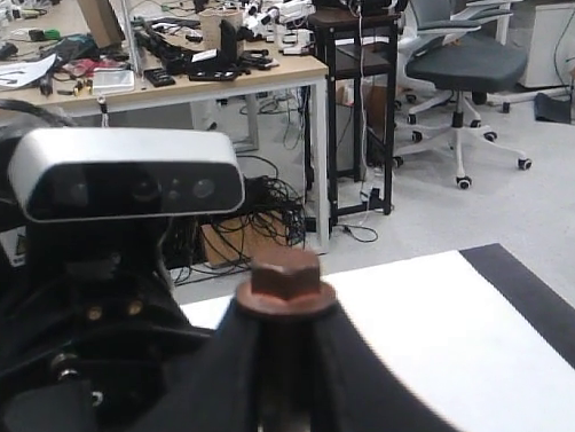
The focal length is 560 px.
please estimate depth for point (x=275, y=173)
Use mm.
2688 mm
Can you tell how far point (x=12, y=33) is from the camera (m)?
2.484 m
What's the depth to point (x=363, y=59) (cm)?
206.4 cm
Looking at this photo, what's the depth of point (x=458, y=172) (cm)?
250.1 cm
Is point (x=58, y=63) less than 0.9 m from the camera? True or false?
false
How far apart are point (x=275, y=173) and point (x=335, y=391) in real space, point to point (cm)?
261.4 cm
